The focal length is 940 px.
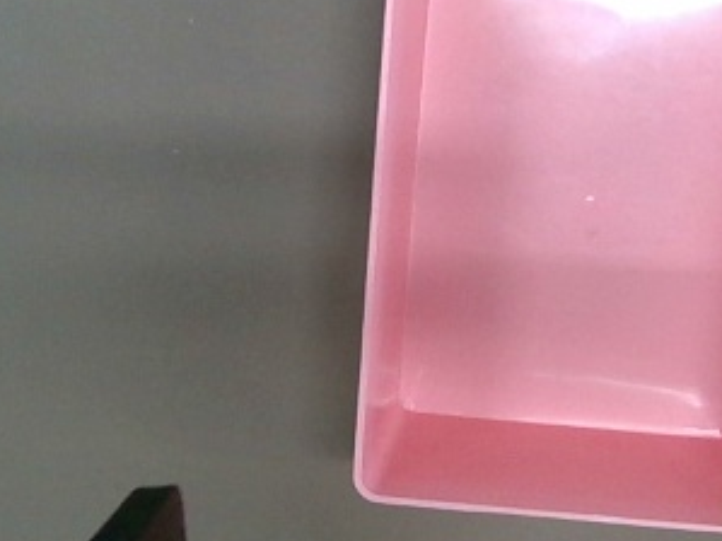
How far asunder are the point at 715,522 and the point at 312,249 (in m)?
0.29

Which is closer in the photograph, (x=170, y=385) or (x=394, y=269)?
(x=394, y=269)

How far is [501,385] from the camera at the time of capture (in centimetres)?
61.4

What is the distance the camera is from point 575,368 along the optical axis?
23.70 inches

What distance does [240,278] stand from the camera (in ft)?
2.06

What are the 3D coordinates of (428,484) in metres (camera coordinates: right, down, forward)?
(0.040, 0.120, 0.549)

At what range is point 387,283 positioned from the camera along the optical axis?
55.5 centimetres

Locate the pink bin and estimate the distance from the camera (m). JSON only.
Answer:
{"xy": [600, 228], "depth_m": 0.574}

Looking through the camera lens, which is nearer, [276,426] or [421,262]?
[421,262]

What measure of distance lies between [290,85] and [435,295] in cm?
16.1

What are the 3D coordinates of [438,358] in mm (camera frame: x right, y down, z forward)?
(51, 56, 617)

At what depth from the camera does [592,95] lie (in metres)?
0.55

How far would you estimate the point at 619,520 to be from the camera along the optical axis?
518 mm

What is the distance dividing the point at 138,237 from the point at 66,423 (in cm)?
14.0

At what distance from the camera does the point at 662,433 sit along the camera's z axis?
603 mm

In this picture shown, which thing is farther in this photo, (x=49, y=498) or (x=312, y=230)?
(x=49, y=498)

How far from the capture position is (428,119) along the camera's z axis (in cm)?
57.7

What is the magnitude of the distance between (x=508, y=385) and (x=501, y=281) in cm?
7.0
